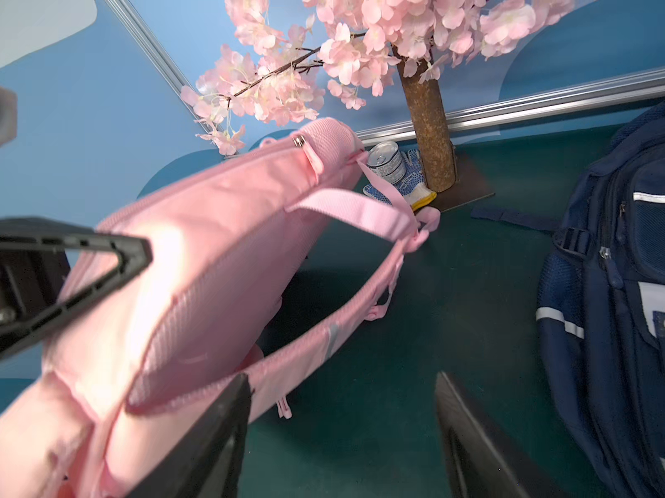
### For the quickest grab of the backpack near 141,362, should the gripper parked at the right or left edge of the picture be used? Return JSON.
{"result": "left"}

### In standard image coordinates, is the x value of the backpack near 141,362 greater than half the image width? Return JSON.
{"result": "no"}

